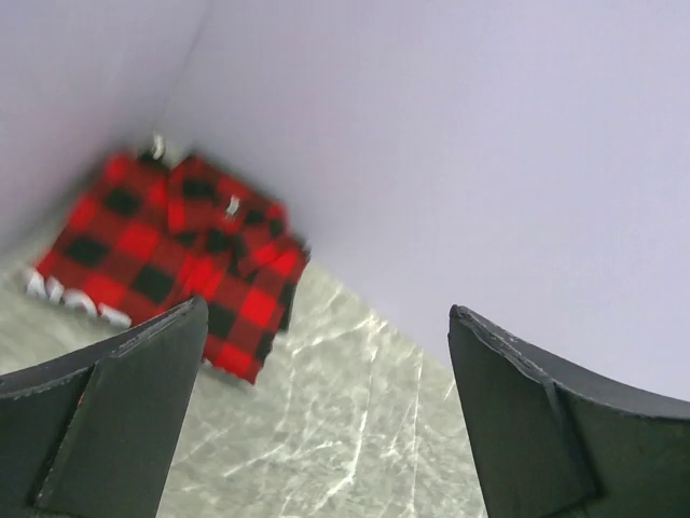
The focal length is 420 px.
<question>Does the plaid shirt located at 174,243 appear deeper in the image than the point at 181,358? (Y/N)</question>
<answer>Y</answer>
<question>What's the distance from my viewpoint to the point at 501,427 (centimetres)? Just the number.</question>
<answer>9.9</answer>
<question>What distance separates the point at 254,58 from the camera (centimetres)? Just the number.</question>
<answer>50.1</answer>
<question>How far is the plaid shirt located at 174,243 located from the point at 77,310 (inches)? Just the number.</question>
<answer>4.9</answer>
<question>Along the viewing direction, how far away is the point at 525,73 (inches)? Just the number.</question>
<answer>16.6</answer>
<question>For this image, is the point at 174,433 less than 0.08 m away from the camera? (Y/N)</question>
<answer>N</answer>
